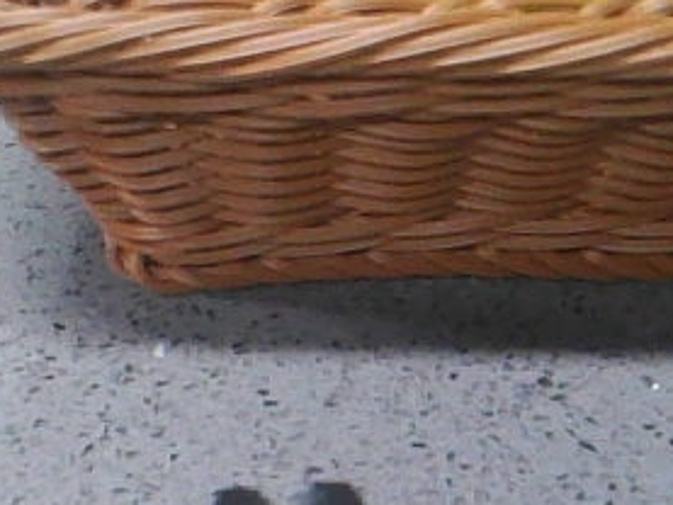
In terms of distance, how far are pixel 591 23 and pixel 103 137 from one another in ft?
0.255

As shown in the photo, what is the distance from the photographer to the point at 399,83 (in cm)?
17.7

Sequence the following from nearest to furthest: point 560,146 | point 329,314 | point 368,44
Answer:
point 368,44, point 560,146, point 329,314

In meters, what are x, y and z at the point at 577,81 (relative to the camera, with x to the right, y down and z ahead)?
(0.035, -0.025, 0.176)

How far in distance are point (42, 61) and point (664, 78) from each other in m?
0.088

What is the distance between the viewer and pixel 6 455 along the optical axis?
0.633ft

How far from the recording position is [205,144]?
193 millimetres

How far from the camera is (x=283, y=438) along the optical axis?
0.197m

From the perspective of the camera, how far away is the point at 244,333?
0.725ft

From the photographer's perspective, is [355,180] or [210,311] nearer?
[355,180]

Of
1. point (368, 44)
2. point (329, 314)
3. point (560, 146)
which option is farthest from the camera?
point (329, 314)

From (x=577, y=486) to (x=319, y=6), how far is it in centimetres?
8.4

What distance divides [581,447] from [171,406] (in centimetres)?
6.9

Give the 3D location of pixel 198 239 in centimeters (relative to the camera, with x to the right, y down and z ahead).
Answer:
(-2.5, -0.2, 21.6)

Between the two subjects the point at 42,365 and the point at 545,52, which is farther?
the point at 42,365

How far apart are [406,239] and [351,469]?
0.047 metres

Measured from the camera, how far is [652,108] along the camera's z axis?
7.19 inches

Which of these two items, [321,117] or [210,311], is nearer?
[321,117]

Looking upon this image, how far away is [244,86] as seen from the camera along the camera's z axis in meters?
0.176

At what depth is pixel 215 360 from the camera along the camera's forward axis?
0.215m

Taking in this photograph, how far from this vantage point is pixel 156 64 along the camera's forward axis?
0.561 feet

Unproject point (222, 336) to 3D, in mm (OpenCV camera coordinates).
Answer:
(-21, 16, 220)

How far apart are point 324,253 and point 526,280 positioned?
4.2 cm
